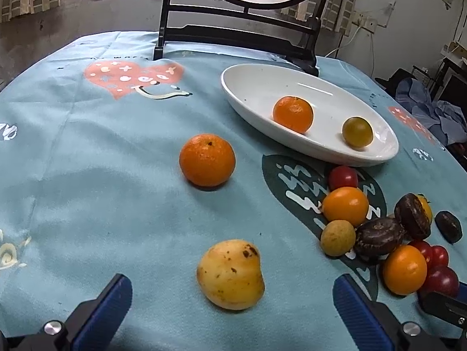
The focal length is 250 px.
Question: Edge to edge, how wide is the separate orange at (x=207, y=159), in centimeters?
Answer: 4.4 cm

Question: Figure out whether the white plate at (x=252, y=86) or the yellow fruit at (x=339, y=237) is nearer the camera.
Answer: The yellow fruit

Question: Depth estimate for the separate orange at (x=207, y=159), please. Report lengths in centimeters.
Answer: 18.6 cm

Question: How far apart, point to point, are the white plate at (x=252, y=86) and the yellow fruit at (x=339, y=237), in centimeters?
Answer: 27.3 cm

